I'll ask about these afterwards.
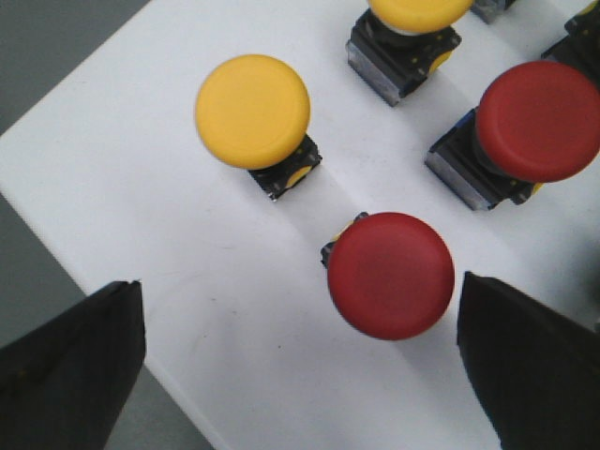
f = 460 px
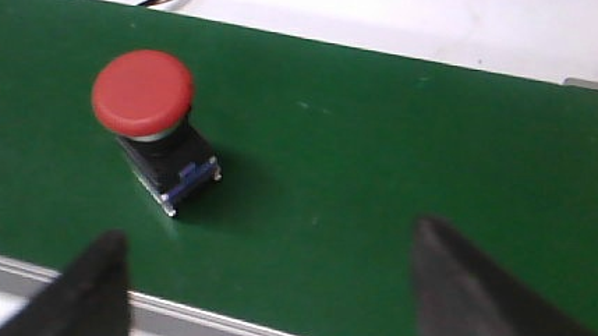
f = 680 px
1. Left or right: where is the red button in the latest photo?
left
